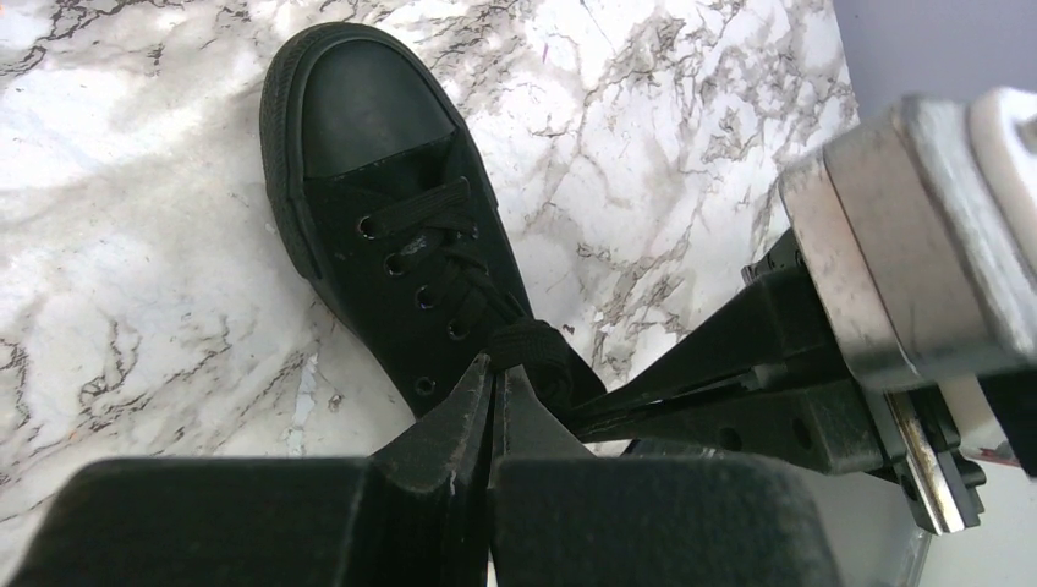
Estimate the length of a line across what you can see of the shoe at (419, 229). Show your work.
Physical size ≈ 8.3 cm
Opposite edges: (313, 285), (492, 192)
Apparent size = √((492 − 313)² + (285 − 192)²) = 202 px
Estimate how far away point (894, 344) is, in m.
0.08
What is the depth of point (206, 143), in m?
0.19
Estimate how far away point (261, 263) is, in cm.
20.2
